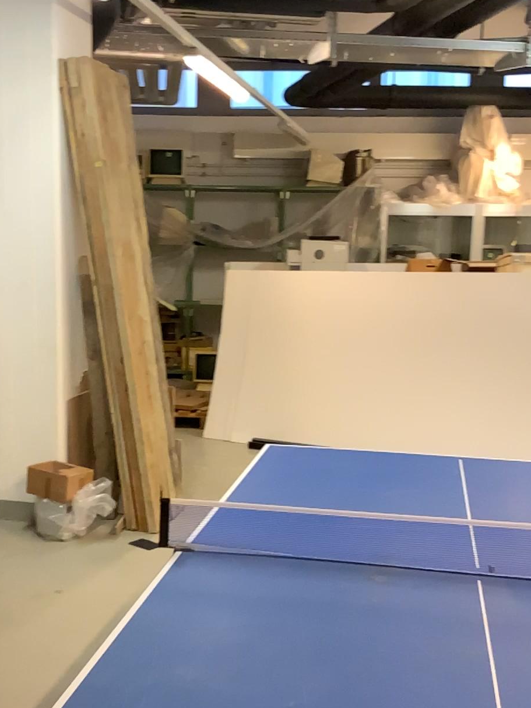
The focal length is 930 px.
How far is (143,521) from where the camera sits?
4.87 metres

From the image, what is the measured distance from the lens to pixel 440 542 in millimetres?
2304

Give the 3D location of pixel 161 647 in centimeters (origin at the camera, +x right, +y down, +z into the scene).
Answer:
(-21, 58, 182)

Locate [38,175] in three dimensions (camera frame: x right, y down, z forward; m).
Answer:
(-1.18, -0.93, 4.82)

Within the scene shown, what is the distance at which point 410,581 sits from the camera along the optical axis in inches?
87.2

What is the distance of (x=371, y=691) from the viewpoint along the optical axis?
166 centimetres

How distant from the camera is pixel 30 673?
3.29 meters

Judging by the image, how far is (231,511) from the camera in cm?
261

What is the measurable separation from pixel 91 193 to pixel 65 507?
1.66m

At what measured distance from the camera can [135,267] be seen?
190 inches

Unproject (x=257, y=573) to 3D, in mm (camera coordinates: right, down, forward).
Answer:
(-19, 530, 2237)

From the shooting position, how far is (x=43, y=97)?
481 cm

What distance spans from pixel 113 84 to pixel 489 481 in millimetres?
3025

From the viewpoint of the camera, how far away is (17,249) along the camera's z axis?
16.0ft
